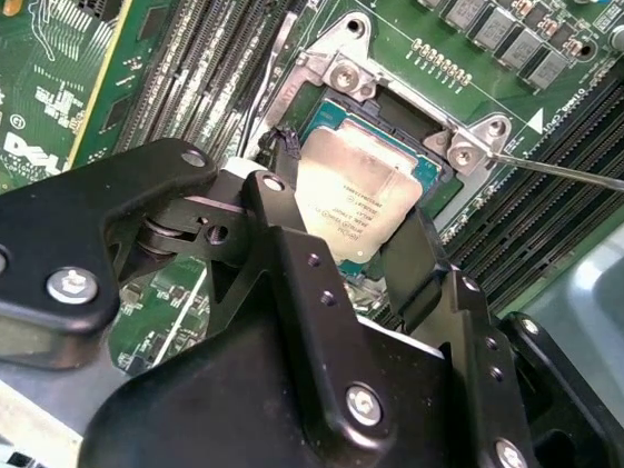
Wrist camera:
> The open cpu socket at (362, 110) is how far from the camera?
It's 0.142m away.
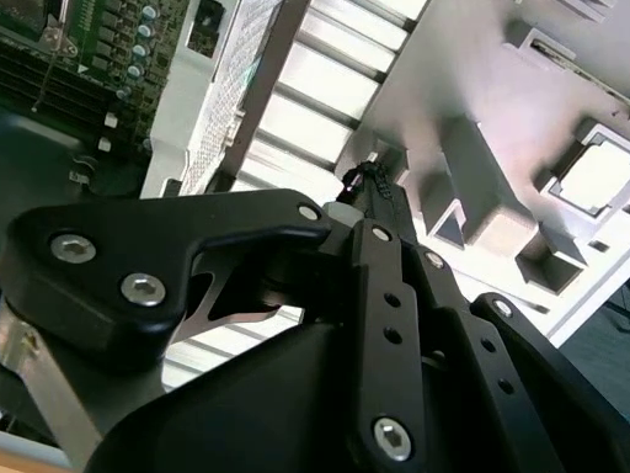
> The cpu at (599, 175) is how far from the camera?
It's 0.348m away.
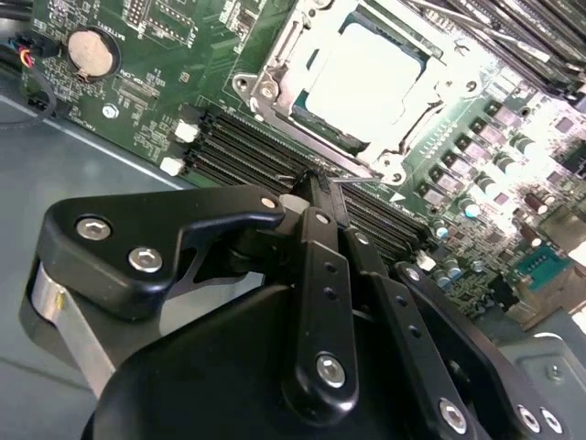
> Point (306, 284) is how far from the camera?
It's 0.085m away.
